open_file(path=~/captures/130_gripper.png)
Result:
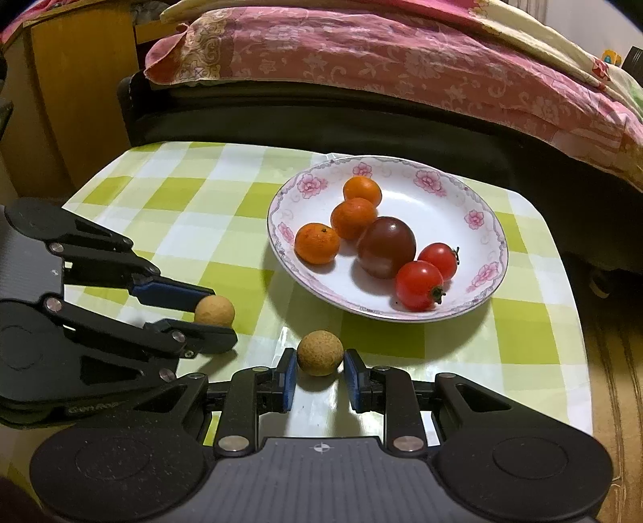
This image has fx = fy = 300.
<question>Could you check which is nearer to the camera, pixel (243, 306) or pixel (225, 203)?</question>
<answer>pixel (243, 306)</answer>
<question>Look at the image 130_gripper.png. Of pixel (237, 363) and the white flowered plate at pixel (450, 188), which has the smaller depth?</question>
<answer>pixel (237, 363)</answer>
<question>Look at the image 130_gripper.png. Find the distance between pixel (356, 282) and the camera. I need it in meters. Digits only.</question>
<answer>0.202</answer>
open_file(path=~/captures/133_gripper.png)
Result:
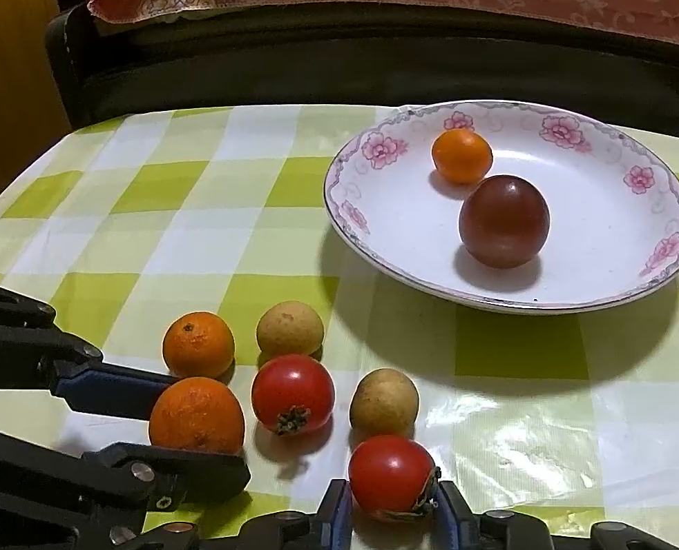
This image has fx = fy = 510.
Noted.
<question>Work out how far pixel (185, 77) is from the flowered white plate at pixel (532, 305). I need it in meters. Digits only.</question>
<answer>0.346</answer>
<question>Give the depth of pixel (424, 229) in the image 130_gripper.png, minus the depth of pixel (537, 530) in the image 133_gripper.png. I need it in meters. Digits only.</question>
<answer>0.152</answer>
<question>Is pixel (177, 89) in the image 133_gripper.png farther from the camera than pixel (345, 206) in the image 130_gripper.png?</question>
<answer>Yes</answer>
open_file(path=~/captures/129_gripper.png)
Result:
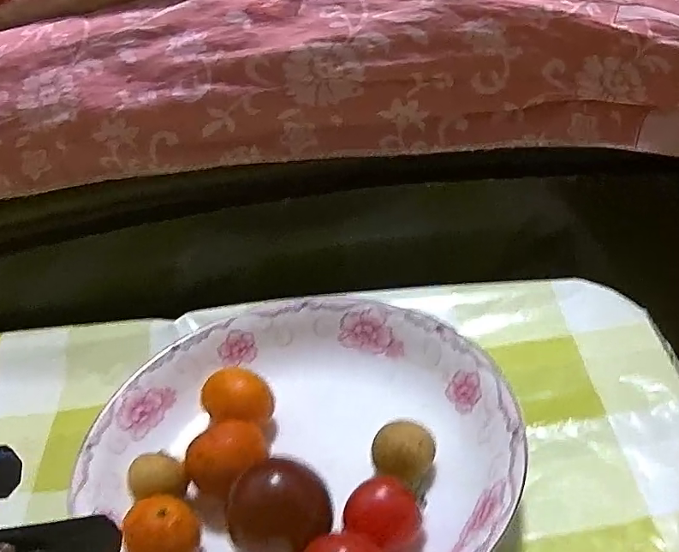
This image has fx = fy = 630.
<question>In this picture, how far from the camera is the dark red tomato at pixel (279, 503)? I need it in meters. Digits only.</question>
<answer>0.200</answer>
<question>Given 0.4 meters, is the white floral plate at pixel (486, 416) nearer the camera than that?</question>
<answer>Yes</answer>
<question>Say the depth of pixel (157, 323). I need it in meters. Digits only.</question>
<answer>0.345</answer>
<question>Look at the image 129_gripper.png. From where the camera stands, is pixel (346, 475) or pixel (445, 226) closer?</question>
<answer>pixel (346, 475)</answer>
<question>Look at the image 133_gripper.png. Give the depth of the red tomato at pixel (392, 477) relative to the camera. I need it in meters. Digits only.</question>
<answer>0.130</answer>
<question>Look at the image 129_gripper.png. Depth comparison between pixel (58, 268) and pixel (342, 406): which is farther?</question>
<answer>pixel (58, 268)</answer>
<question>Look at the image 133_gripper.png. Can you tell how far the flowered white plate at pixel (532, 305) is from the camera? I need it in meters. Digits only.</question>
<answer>0.170</answer>
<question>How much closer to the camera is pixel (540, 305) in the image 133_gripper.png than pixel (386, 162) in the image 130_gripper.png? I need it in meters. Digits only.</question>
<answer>0.091</answer>
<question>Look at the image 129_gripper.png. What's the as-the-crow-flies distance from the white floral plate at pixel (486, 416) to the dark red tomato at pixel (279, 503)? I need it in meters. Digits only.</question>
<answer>0.089</answer>
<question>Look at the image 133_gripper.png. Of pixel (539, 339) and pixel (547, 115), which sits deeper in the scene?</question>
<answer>pixel (547, 115)</answer>
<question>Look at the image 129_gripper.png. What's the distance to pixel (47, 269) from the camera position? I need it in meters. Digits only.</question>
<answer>0.371</answer>
